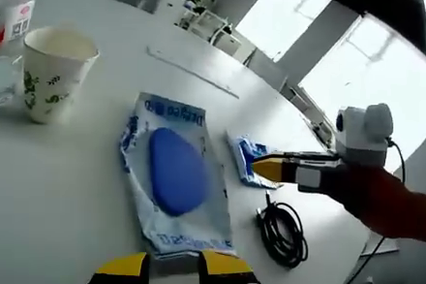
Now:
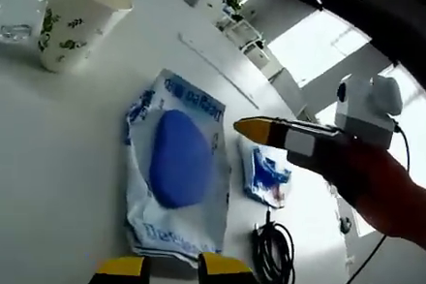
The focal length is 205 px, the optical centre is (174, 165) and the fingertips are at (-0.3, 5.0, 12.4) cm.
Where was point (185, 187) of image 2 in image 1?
[186, 195]
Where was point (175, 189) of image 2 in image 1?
[178, 199]
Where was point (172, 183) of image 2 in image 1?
[174, 195]
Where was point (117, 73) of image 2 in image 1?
[100, 108]
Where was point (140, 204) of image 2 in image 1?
[151, 219]
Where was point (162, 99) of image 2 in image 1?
[146, 121]
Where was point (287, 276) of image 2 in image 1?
[300, 248]
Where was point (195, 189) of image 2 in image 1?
[194, 194]
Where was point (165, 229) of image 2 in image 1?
[176, 234]
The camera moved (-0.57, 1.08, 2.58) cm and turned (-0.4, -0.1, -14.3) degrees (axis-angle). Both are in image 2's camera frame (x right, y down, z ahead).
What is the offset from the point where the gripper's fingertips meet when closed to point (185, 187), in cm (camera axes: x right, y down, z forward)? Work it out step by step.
Match in image 1: (186, 195)
Lens distortion: small
With the camera's turn undone = (186, 195) rotated by (0.4, 0.1, 14.3) degrees = (179, 196)
Parallax in y = 196 - 187 = 9 px, too small to triangulate
Depth ≈ 18.0 cm
Right of the camera = (x - centre x) × depth / focal length = (185 - 174) × 18.0 / 205 = 1.0 cm
Down from the camera = (y - centre y) × depth / focal length = (187 - 165) × 18.0 / 205 = 1.9 cm
Offset = (right, down, depth) - fingertips = (1.0, 1.9, 18.0) - (-0.3, 5.0, 12.4) = (1.3, -3.1, 5.6) cm
Between the fingers? no
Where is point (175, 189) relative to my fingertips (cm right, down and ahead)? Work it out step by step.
Match in image 1: (178, 199)
Lens distortion: small
With the camera's turn undone = (178, 199) rotated by (0.4, 0.1, 14.3) degrees = (170, 198)
Parallax in y = 198 - 189 = 9 px, too small to triangulate
Depth ≈ 17.1 cm
Right of the camera = (x - centre x) × depth / focal length = (175 - 174) × 17.1 / 205 = 0.1 cm
Down from the camera = (y - centre y) × depth / focal length = (189 - 165) × 17.1 / 205 = 2.0 cm
Offset = (right, down, depth) - fingertips = (0.1, 2.0, 17.1) - (-0.3, 5.0, 12.4) = (0.4, -3.0, 4.7) cm
Between the fingers? no
